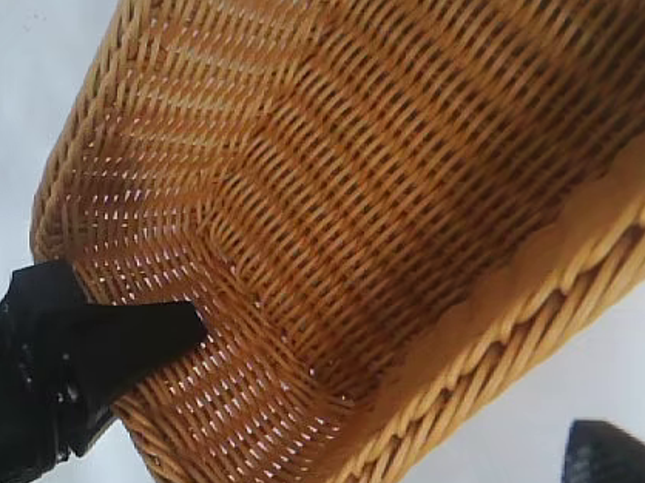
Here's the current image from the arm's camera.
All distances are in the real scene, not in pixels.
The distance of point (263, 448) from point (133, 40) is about sixteen centimetres.
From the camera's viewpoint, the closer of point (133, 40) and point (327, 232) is point (133, 40).
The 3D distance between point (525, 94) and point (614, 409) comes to eleven centimetres.
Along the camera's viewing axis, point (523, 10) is twenty-seven centimetres out.
